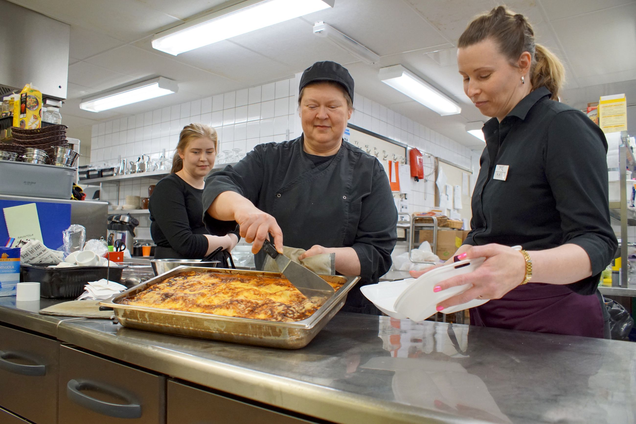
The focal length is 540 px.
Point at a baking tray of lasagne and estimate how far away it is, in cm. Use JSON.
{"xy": [229, 306], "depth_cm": 113.1}
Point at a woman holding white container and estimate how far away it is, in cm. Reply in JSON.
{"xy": [531, 189], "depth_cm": 125.0}
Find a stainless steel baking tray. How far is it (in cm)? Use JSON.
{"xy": [229, 323], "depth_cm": 105.8}
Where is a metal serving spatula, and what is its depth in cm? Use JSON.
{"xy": [299, 274], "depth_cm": 128.1}
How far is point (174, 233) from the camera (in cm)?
237.6
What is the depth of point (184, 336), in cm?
113.4
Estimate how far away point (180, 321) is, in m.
1.104
